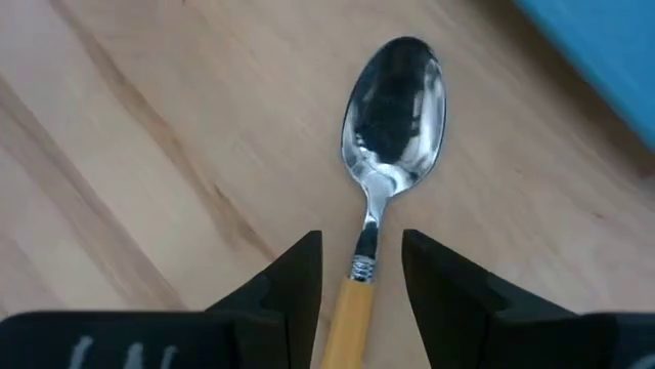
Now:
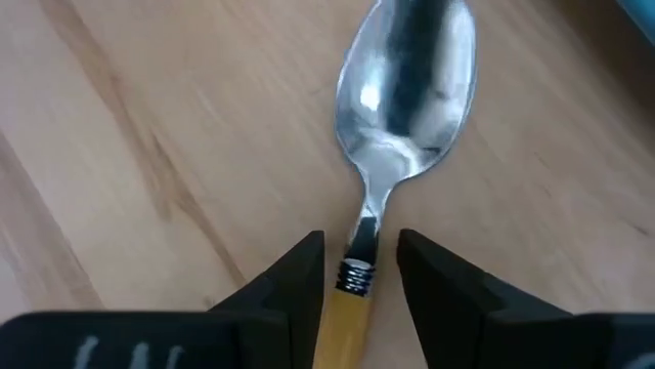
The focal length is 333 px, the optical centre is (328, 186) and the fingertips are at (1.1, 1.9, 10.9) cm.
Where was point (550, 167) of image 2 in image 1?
[522, 173]
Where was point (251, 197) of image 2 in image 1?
[292, 220]
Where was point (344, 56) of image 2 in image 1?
[348, 105]
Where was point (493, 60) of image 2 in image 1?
[470, 94]
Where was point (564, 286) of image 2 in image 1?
[542, 264]
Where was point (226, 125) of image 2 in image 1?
[268, 168]
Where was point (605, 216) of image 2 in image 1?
[570, 208]
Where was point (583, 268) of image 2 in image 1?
[556, 249]
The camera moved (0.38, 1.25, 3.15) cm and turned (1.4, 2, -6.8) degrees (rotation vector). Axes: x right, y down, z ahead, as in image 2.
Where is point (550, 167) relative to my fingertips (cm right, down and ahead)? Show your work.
In image 1: (522, 173)
Lens distortion: small
Without the rotation = (522, 173) rotated by (-1.4, -2, 6.8) degrees = (506, 203)
Disparity in x = 506 − 550 = -44 px
Pixels from centre = 506 − 328 = 178 px
Depth = (focal length × move right − pixels from centre × move ahead) ÷ disparity = (333 × 0.38 − 178 × 3.15) ÷ (-44) = (126.54 − 560.7) ÷ (-44) = -434.16 ÷ (-44) = 9.9 cm
Right of the camera = (x − centre x) × depth ÷ focal length = (550 − 328) × 9.9 ÷ 333 = 6.6 cm
Down from the camera = (y − centre y) × depth ÷ focal length = (167 − 186) × 9.9 ÷ 333 = -0.6 cm
Offset = (right, down, depth) − fingertips = (6.6, -0.6, 9.9) − (1.1, 1.9, 10.9) = (5.5, -2.5, -1.0) cm
Between the fingers? no
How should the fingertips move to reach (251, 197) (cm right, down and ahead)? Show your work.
In image 1: (292, 220)
Lens distortion: small
Without the rotation = (292, 220) rotated by (-1.4, -2, 6.8) degrees = (276, 223)
Disparity in y = 223 − 197 = 26 px
Pixels from centre = 223 − 186 = 37 px
Depth = (focal length × move down − pixels from centre × move ahead) ÷ disparity = (333 × 1.25 − 37 × 3.15) ÷ 26 = (416.25 − 116.55) ÷ 26 = 299.7 ÷ 26 = 11.5 cm
Right of the camera = (x − centre x) × depth ÷ focal length = (251 − 328) × 11.5 ÷ 333 = -2.7 cm
Down from the camera = (y − centre y) × depth ÷ focal length = (197 − 186) × 11.5 ÷ 333 = 0.4 cm
Offset = (right, down, depth) − fingertips = (-2.7, 0.4, 11.5) − (1.1, 1.9, 10.9) = (-3.8, -1.5, 0.6) cm
Between the fingers? maybe
